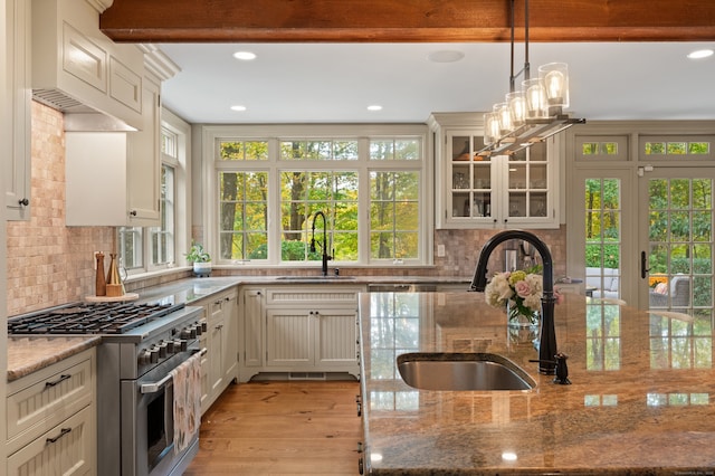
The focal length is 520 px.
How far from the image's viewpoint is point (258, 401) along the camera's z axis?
159 inches

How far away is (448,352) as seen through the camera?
164 centimetres

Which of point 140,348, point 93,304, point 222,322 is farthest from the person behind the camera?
point 222,322

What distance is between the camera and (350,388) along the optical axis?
440 centimetres

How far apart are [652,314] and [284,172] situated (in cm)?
361

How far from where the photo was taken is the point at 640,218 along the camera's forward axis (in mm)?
5160

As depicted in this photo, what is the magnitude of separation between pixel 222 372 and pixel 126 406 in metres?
1.92

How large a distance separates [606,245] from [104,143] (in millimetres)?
4514

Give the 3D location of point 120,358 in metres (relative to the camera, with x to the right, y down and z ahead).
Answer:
(-0.96, 0.48, 2.10)

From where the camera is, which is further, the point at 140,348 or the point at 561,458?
the point at 140,348

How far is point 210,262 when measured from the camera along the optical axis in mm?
5016

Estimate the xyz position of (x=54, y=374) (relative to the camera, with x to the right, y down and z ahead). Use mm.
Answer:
(-1040, 469, 1784)

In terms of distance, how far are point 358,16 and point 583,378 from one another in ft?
6.00

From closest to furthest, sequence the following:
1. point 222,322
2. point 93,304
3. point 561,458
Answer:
point 561,458 → point 93,304 → point 222,322

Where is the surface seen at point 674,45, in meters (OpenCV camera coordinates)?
(1.90, -1.15, 3.12)

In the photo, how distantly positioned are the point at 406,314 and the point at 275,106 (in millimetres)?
2648

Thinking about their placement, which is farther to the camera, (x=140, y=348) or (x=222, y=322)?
(x=222, y=322)

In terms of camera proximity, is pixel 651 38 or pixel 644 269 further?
pixel 644 269

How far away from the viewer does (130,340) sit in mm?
2090

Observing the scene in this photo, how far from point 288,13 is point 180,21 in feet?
1.66

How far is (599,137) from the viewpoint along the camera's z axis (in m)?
5.16

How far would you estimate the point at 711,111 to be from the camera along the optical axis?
4.73 metres

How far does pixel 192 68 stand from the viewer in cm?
346
